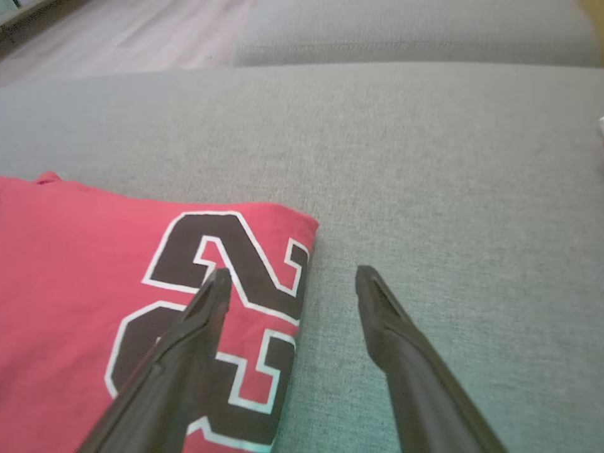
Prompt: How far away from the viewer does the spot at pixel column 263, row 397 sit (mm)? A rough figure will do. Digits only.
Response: 108

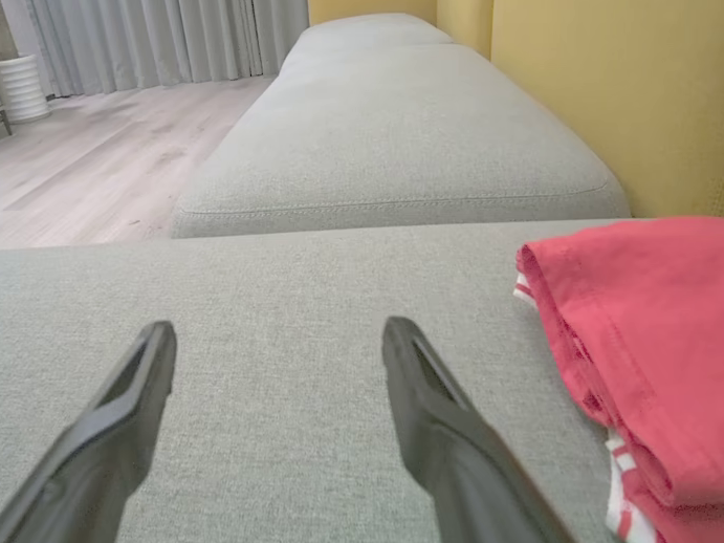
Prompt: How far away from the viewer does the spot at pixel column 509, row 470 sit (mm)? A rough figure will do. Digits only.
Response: 74

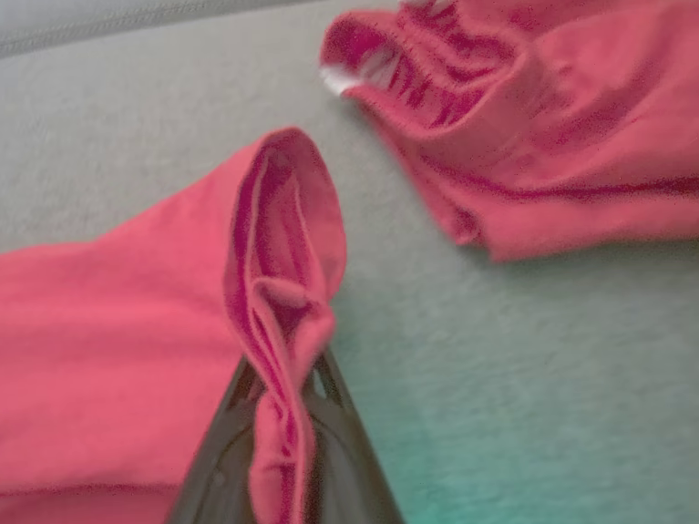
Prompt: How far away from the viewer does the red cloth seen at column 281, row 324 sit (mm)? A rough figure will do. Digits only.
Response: 93

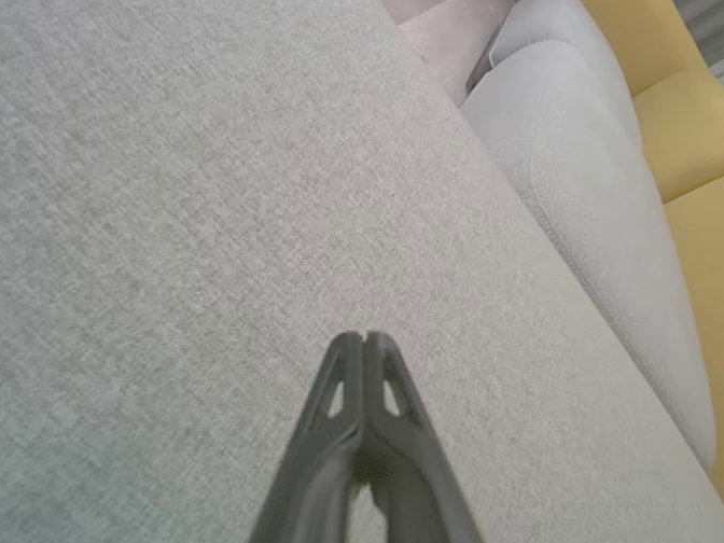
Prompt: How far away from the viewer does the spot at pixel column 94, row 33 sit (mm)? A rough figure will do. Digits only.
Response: 161

